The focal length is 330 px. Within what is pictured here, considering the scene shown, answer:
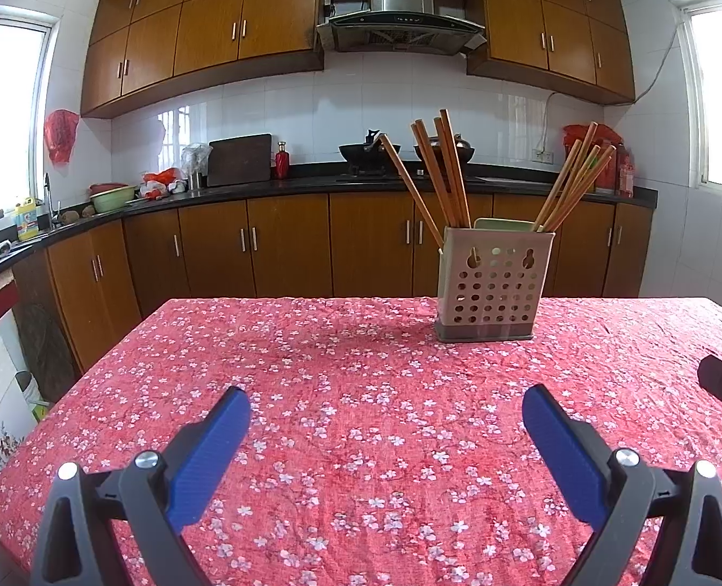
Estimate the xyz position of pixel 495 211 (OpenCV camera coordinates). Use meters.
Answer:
(0.636, -0.391, 1.450)

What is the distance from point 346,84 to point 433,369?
1935 mm

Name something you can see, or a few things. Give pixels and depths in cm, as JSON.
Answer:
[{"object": "tabletop", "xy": [334, 457], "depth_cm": 23.7}, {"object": "utensil holder", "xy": [493, 283], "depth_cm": 36.4}]

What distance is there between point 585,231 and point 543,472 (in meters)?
1.720

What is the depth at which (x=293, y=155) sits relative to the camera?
6.143ft

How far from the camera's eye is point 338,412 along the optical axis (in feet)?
0.937

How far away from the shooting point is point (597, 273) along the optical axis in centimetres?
155.3

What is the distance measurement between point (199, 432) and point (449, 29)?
1873 mm

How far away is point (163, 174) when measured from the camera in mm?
1792

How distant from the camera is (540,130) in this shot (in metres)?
1.793

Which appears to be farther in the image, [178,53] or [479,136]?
[479,136]

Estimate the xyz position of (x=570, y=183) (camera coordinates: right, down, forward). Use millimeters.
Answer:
(229, -123, 298)

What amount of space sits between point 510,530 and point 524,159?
87.80 inches

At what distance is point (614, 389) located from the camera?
273mm

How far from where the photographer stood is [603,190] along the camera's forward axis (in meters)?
1.572

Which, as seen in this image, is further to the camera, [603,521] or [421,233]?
[421,233]

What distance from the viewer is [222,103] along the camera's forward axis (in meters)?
1.742

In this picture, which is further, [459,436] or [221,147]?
[221,147]
